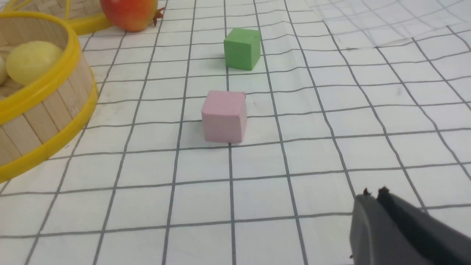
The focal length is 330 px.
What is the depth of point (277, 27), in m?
0.47
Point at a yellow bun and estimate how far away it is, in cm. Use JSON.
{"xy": [33, 57], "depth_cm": 32.6}
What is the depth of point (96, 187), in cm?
27.9
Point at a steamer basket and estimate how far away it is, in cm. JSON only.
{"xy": [46, 109], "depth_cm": 29.0}
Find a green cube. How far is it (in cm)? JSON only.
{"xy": [243, 39], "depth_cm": 37.6}
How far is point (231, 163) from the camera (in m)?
0.29
